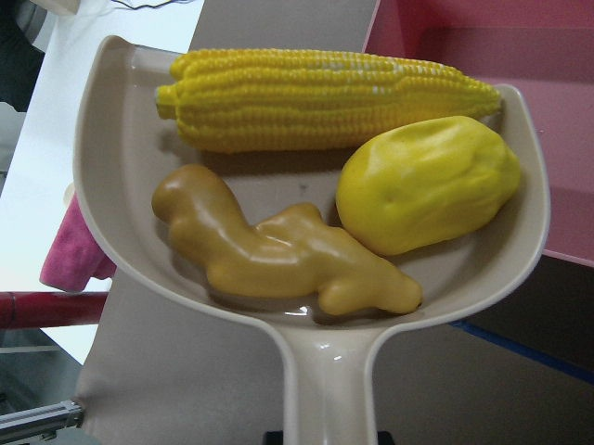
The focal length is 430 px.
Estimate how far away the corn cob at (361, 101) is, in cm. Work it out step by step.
True size ≈ 17.3 cm
Edges: (156, 101), (498, 101)
Apparent size = 498 - 156 = 342 px
Distance from the camera = focal length · true size / apparent size = 430 · 17.3 / 342 = 21.8 cm
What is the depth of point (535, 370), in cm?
40.2
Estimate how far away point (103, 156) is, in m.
0.21
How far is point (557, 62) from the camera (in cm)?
42.2
